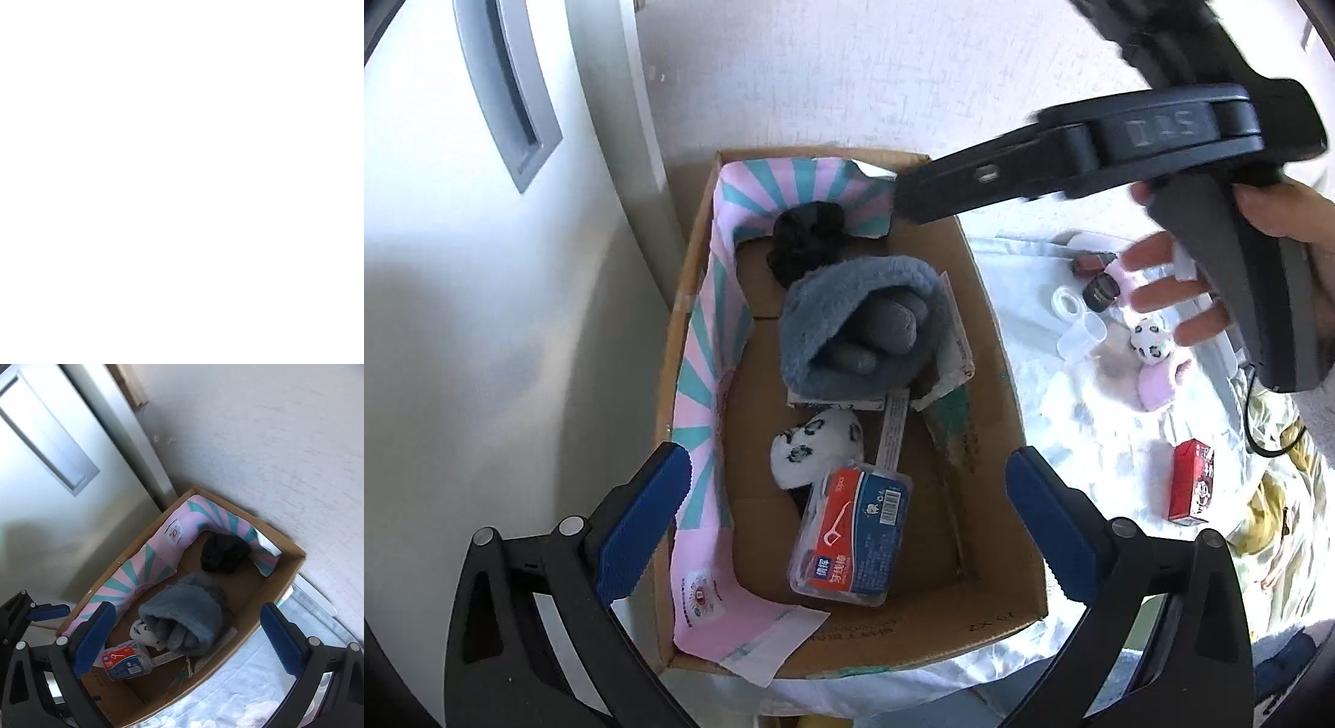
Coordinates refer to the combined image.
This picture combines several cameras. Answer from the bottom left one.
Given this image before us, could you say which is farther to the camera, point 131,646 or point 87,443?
point 131,646

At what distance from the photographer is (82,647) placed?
0.062m

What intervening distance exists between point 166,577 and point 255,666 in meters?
0.611

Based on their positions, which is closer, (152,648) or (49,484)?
(49,484)

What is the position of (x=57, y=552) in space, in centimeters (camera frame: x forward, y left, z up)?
(22.8, 20.3, -0.9)

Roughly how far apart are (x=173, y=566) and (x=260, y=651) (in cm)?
59.5

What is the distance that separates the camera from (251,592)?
257 millimetres

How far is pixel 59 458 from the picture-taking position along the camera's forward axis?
16.2cm

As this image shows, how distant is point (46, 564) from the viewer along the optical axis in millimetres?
219

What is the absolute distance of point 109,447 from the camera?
0.691 ft

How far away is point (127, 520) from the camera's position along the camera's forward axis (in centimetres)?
31.0

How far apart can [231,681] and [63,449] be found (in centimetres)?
88.6

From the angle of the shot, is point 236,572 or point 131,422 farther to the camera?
point 236,572

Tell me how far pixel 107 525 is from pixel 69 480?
109 millimetres

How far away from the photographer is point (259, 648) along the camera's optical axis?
1.890 ft

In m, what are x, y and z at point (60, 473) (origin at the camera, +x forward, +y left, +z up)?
(0.176, 0.165, 0.100)

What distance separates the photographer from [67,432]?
150mm
